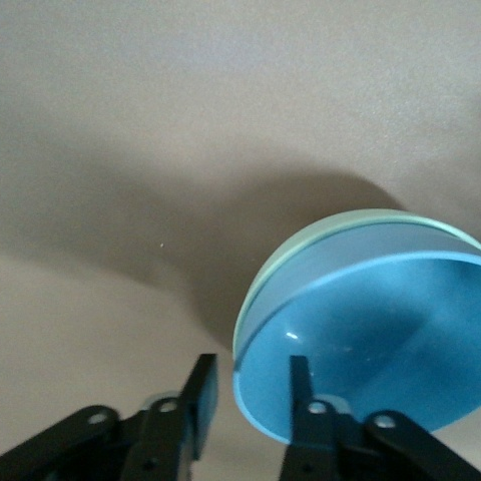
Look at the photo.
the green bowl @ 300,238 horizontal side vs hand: Right
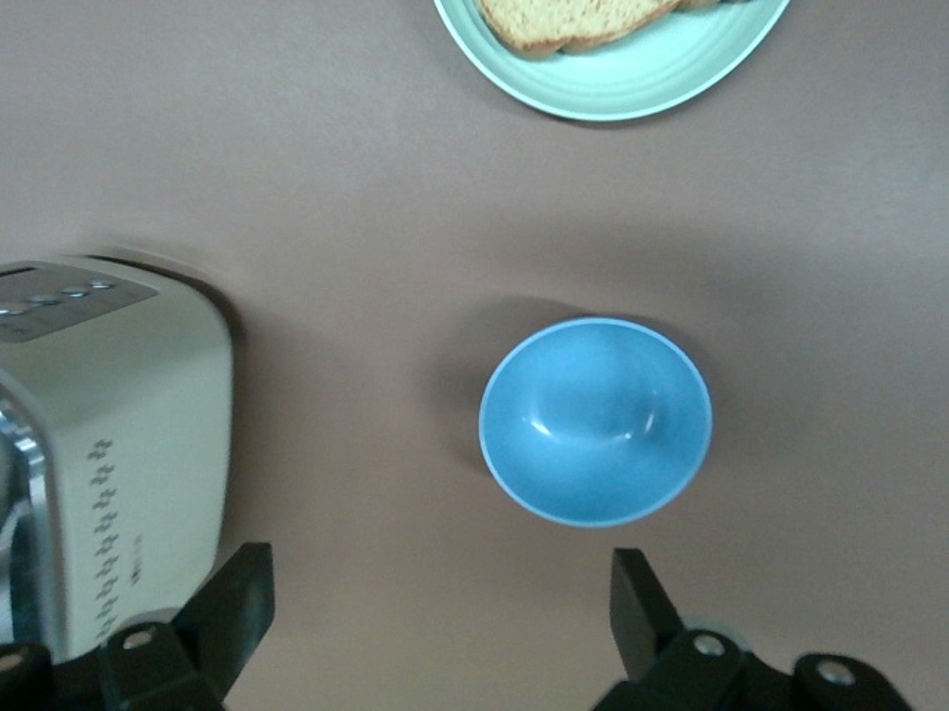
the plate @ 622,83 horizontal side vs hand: Right
